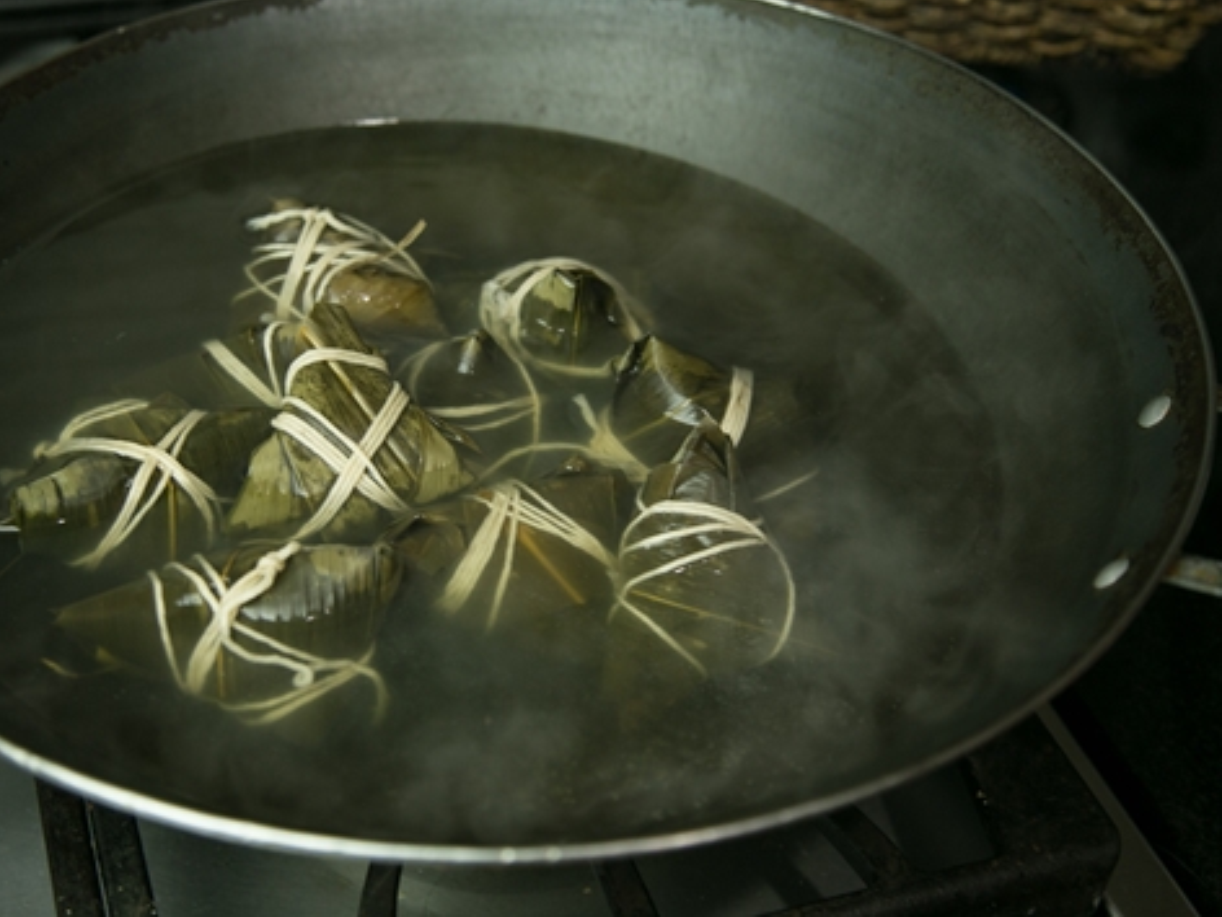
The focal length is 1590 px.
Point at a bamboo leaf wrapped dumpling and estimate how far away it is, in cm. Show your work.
Location: (249, 622)
Edges: (63, 630), (384, 615)
Apparent span = √((384 − 63)² + (630 − 615)²) = 321 px
Physical span ≈ 9.0 cm
Distance from the camera = focal length × physical span / apparent span = 1590 × 9.0 / 321 = 44.6 cm
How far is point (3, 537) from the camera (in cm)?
47.1
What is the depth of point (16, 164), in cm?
55.2
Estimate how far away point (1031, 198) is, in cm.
52.8
